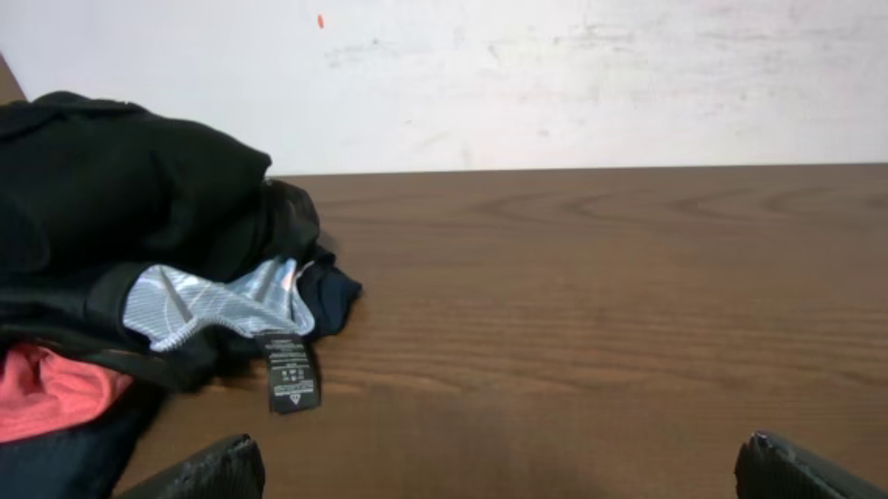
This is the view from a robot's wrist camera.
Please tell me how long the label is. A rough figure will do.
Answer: 5 centimetres
